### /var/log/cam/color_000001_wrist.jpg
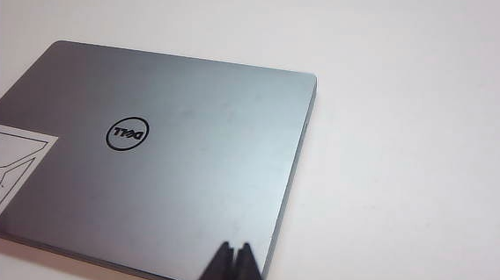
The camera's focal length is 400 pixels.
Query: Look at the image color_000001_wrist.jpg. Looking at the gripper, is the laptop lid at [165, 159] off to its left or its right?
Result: left
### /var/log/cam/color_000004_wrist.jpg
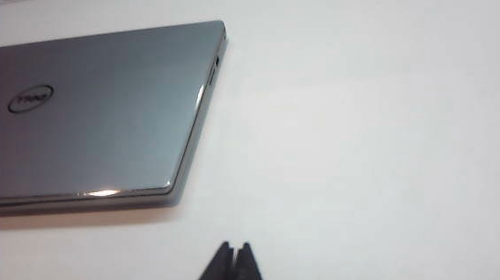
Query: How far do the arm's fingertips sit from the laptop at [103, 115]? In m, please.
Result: 0.264 metres
